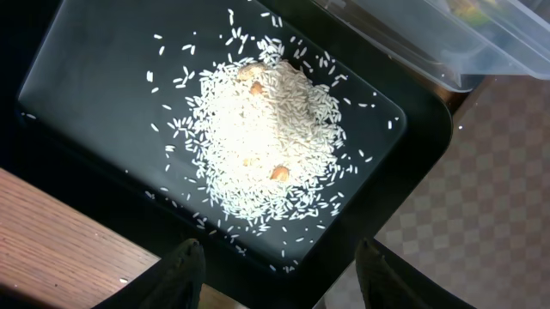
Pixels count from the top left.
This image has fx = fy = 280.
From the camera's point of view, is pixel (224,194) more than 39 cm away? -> No.
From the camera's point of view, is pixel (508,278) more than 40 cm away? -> No.
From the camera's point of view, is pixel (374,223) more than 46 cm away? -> No.
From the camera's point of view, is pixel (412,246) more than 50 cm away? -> No.
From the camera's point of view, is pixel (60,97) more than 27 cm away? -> No.
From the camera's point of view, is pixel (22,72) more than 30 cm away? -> No.
